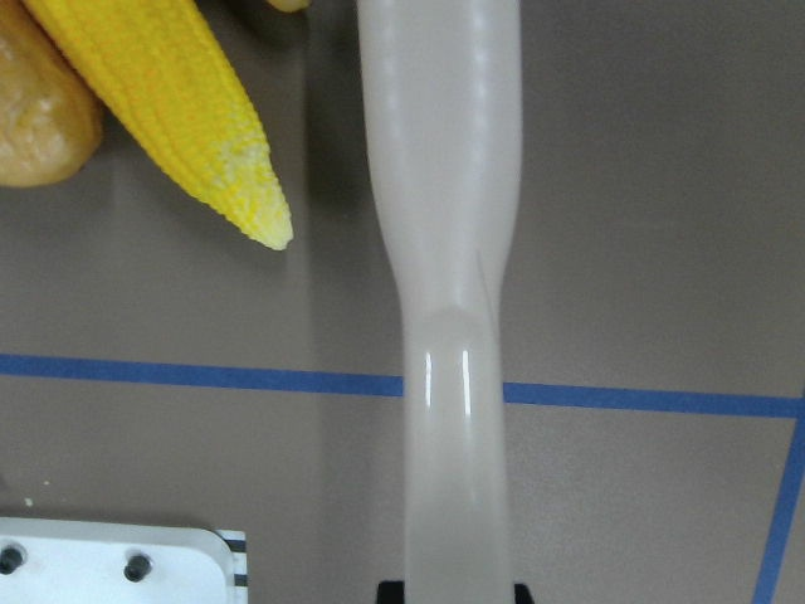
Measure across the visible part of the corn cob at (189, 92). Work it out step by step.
Actual size ≈ 4.2 cm
Edge pixels: (136, 138), (228, 61)
Size in the image = √((228 - 136)² + (138 - 61)²) = 120 px
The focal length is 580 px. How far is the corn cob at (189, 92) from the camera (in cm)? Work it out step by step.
Distance = focal length · actual size / size in the image = 580 · 4.2 / 120 = 20.3 cm
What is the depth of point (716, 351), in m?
0.261
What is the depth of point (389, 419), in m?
0.270
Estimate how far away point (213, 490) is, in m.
0.279
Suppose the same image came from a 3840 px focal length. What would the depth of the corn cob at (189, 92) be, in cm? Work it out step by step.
Distance = focal length · actual size / size in the image = 3840 · 4.2 / 120 = 134.4 cm
